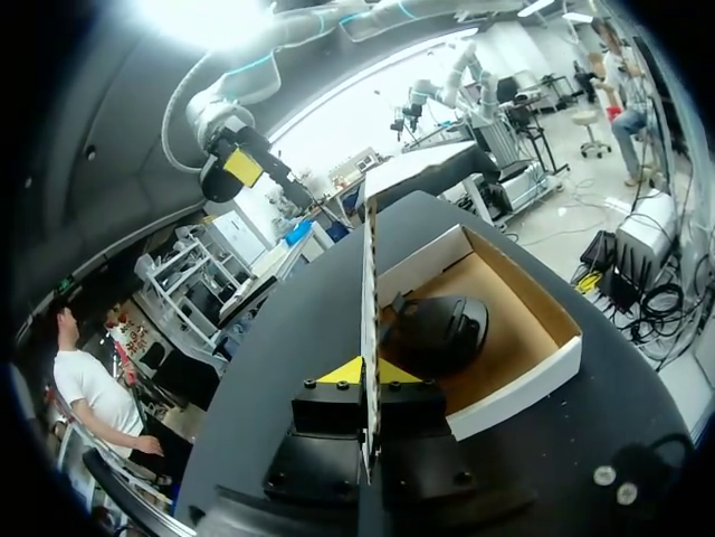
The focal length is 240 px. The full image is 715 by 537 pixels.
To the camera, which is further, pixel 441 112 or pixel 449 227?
pixel 441 112

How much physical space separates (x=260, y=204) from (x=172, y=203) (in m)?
2.064

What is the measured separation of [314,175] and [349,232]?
55.21 inches

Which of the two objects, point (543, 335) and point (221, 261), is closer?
point (543, 335)

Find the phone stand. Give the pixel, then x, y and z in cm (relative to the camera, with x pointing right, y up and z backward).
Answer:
[441, 329], at (6.2, -4.4, -18.9)

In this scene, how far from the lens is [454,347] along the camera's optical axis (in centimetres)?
17.3

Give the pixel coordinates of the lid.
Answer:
(369,280)

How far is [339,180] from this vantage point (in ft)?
14.000

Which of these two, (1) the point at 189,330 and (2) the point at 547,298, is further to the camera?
(1) the point at 189,330

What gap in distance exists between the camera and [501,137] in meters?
1.385

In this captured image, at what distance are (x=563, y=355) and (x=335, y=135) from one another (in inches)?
187.93

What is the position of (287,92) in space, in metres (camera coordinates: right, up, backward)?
(-1.471, 3.376, -3.134)

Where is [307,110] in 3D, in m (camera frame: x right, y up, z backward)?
(-1.117, 3.087, -3.462)

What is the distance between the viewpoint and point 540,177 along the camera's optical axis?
1.275 m

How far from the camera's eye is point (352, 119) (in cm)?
374.8

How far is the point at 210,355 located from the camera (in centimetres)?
255.2

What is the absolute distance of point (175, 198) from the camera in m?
2.837

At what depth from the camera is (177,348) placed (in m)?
2.217

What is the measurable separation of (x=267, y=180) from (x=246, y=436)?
5.093 m
